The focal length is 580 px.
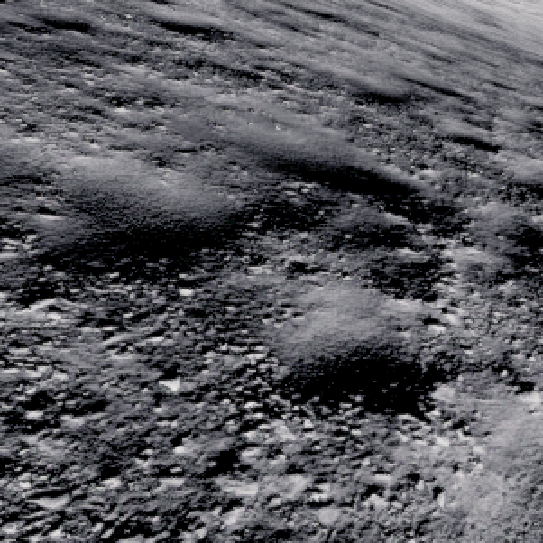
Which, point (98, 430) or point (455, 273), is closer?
point (98, 430)

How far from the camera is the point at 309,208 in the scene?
3.49m

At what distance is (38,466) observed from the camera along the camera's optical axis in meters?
1.83

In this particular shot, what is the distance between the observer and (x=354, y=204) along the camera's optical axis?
370 cm

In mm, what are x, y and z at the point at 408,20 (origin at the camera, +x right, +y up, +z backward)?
(3052, 5668, -12061)

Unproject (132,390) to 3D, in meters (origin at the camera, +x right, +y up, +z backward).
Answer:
(-0.43, -0.37, -2.10)

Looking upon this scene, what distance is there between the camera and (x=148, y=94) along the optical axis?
4235mm

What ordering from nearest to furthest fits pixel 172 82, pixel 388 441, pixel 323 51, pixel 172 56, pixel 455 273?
pixel 388 441 → pixel 455 273 → pixel 172 82 → pixel 172 56 → pixel 323 51

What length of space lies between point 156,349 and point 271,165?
189cm

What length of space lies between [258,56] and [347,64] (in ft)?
4.80

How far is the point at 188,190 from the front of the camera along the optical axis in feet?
10.8

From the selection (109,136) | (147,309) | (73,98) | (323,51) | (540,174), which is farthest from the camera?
(323,51)

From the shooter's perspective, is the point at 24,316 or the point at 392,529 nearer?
the point at 392,529

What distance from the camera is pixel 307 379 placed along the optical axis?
233 centimetres

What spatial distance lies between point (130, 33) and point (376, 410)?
437cm

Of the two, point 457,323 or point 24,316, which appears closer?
point 24,316

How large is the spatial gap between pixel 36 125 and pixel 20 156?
382 millimetres

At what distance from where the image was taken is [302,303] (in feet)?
8.88

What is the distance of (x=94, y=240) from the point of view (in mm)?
2705

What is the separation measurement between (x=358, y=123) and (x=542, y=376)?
3091 mm

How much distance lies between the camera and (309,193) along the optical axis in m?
3.65

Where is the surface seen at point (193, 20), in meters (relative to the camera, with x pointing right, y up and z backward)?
(-0.85, 2.81, -6.38)

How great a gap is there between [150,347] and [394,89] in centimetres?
528
